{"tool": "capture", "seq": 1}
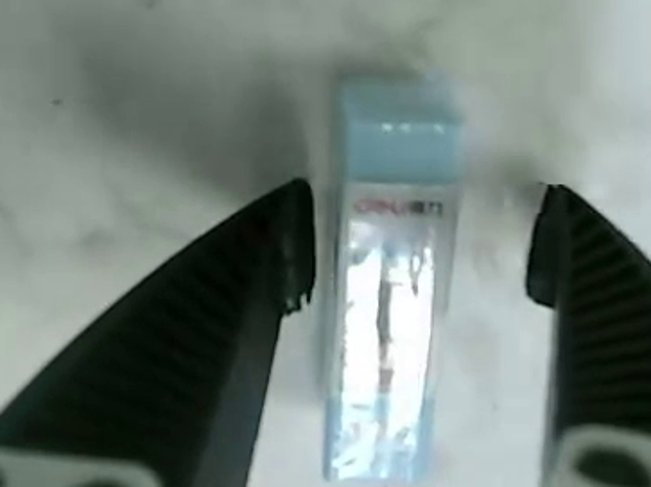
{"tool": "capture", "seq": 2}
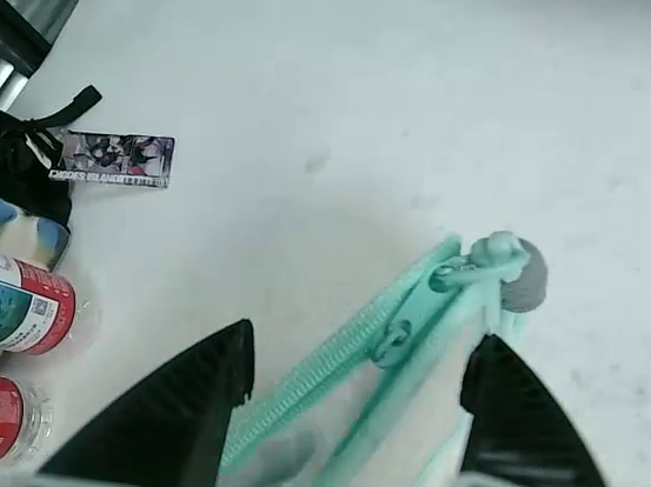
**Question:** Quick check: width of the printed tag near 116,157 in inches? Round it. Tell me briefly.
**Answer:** Approximately 2 inches.

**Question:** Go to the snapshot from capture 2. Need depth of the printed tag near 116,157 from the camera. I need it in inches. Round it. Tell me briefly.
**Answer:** It's roughly 19 inches from the lens.

